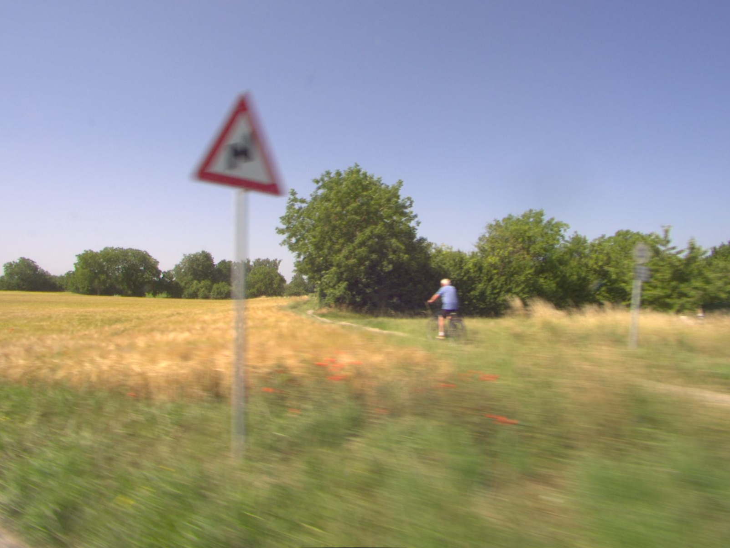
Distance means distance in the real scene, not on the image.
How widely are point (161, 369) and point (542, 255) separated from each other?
3823 centimetres

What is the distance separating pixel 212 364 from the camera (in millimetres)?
5531

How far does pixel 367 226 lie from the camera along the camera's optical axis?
3108cm

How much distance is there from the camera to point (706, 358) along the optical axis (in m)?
10.4

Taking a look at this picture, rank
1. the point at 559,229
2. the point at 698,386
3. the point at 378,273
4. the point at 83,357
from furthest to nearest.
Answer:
the point at 559,229 → the point at 378,273 → the point at 698,386 → the point at 83,357

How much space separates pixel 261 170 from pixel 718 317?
811 inches

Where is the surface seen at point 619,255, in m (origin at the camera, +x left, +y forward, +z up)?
(-26.94, 48.48, 1.86)

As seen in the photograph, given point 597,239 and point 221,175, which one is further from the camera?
point 597,239

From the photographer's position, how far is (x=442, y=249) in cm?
3896

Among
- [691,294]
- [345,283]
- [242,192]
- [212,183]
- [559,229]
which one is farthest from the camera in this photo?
[559,229]

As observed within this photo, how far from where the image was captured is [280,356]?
5.04m

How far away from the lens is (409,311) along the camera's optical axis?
1302 inches

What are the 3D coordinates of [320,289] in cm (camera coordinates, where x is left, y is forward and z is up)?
(316, 3170, -109)

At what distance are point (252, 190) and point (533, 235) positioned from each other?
40.1 metres

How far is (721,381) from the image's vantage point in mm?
6993

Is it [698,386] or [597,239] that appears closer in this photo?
[698,386]

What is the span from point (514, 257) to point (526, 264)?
2694 millimetres

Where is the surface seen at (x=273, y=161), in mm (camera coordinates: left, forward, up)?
(743, 3602, 870)

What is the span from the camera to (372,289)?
31.4 metres

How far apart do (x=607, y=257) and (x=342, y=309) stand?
29.8m

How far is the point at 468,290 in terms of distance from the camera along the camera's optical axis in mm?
35271

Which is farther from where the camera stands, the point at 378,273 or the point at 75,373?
the point at 378,273

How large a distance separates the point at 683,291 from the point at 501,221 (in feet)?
87.9
